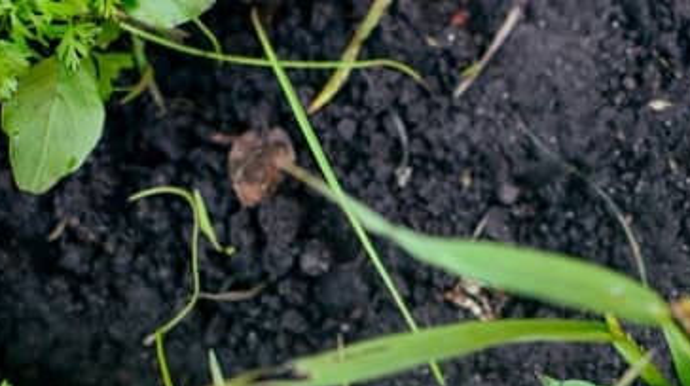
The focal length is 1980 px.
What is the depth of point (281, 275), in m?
0.680
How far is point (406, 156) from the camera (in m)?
0.679
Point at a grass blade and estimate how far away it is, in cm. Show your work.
Location: (516, 269)
Edges: (292, 175), (668, 315)
Span in the image = √((668 − 292)² + (315 − 175)²) = 401 px
Real span ≈ 9.4 cm
Depth = focal length × real span ÷ span in the image = 1980 × 9.4 ÷ 401 = 46.4 cm
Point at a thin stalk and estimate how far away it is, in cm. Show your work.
Location: (334, 180)
Edges: (251, 14), (440, 385)
Span in the image = √((440 − 251)² + (385 − 14)²) = 416 px
Real span ≈ 12.7 cm
Depth = focal length × real span ÷ span in the image = 1980 × 12.7 ÷ 416 = 60.4 cm
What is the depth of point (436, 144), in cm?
67.9
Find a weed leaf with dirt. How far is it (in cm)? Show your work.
Location: (52, 122)
Edges: (29, 192), (80, 63)
Span in the image = √((80 − 29)² + (192 − 63)²) = 139 px
Real span ≈ 4.4 cm
Depth = focal length × real span ÷ span in the image = 1980 × 4.4 ÷ 139 = 62.7 cm
